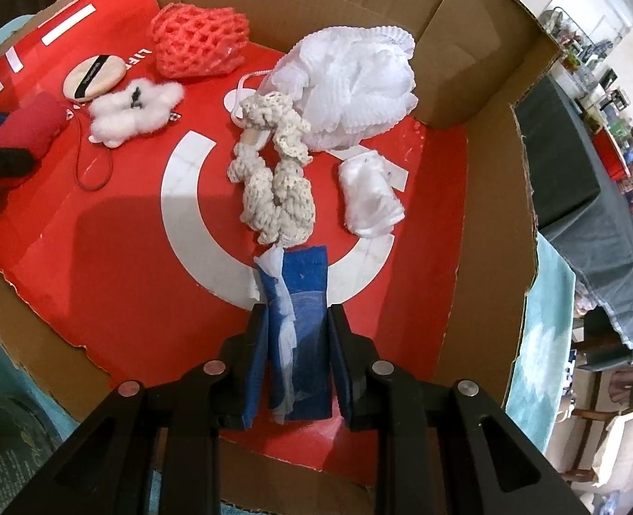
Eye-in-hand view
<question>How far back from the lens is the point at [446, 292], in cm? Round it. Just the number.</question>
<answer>13</answer>
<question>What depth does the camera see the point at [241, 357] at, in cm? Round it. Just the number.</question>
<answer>8</answer>
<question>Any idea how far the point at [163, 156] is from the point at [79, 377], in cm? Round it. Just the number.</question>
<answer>12</answer>
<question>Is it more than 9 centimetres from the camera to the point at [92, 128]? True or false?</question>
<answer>true</answer>
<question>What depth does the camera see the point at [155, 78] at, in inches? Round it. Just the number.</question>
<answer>6</answer>
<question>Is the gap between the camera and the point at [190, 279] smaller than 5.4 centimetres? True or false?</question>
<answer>false</answer>
